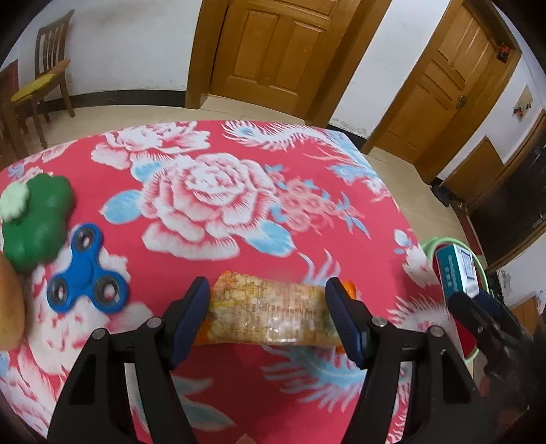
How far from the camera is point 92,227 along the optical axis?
0.371 feet

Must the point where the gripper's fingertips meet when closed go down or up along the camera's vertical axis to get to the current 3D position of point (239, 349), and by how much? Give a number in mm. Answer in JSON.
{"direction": "down", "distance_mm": 39}

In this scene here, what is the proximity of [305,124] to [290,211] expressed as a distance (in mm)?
1497

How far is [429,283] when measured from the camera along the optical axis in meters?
0.182

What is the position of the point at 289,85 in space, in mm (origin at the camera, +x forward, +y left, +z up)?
(1268, -140, 1014)

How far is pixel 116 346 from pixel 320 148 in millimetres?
278

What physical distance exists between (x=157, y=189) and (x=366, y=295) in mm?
195

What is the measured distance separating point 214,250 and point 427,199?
198.0cm

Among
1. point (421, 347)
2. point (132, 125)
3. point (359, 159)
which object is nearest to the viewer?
point (421, 347)

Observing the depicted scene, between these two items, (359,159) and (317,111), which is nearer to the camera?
(359,159)

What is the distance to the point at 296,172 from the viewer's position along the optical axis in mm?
212

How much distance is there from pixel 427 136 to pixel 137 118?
242.0 cm

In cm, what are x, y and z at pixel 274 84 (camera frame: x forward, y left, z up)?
(126.9, -3.0, 102.2)

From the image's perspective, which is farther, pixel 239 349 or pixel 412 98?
pixel 412 98

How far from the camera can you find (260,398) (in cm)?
9.5

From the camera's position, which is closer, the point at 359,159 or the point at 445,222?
the point at 359,159

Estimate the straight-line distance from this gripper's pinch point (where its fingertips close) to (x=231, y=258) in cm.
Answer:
3.2

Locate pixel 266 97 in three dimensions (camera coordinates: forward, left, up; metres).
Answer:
(1.357, 0.028, 0.951)

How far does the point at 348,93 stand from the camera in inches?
42.85

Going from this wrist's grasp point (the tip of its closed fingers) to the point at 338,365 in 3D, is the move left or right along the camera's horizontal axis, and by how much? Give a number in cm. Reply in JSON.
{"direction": "right", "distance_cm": 4.7}

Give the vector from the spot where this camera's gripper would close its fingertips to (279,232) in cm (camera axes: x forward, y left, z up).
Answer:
(3.5, -0.7, 3.0)

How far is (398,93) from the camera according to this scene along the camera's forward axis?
1.016 metres

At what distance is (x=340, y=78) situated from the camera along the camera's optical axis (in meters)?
1.006

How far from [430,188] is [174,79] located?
2.389 m

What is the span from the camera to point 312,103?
4.429ft

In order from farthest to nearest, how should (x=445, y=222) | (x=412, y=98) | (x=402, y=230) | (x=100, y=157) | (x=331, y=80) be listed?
(x=445, y=222), (x=412, y=98), (x=331, y=80), (x=402, y=230), (x=100, y=157)

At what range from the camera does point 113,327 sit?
92mm
